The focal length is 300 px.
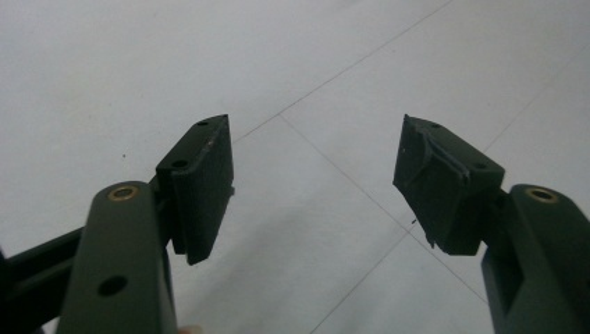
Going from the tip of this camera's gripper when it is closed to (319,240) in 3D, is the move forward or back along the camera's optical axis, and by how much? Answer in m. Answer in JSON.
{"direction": "forward", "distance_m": 0.027}

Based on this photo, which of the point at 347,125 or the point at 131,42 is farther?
the point at 131,42

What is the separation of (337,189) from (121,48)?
0.174m

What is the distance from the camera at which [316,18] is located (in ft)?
0.724

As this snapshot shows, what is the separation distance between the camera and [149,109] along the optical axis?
0.570 ft

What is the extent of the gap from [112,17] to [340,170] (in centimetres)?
20.4

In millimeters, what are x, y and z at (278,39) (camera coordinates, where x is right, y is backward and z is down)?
(-11, -208, -88)

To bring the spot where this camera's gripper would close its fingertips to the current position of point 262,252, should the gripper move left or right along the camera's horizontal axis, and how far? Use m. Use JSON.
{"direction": "left", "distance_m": 0.019}

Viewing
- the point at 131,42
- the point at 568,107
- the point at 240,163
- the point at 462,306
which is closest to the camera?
the point at 462,306

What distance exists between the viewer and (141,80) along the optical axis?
0.610ft

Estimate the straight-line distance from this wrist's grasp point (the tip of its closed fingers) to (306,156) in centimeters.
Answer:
5.0

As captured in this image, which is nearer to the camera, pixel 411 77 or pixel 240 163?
pixel 240 163

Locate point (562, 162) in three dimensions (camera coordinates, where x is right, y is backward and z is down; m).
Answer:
(0.142, -0.158, -0.003)

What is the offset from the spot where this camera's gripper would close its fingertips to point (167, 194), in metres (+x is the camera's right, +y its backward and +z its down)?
(-0.038, 0.028, 0.012)

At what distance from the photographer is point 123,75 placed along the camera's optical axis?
0.617 feet

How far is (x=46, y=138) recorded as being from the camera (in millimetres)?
162

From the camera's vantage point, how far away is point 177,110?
0.173 m

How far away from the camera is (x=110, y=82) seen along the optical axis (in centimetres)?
18.5

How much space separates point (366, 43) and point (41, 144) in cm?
20.4

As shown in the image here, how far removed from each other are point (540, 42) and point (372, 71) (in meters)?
0.126

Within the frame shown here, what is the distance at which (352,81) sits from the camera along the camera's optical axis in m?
0.187

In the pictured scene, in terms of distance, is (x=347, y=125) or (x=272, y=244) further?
(x=347, y=125)

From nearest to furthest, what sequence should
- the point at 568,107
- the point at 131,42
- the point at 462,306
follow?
the point at 462,306, the point at 568,107, the point at 131,42

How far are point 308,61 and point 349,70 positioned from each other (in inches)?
1.08

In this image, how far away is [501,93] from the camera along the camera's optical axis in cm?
18.3

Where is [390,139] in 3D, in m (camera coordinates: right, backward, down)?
(0.052, -0.164, -0.015)

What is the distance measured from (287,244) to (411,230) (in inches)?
2.23
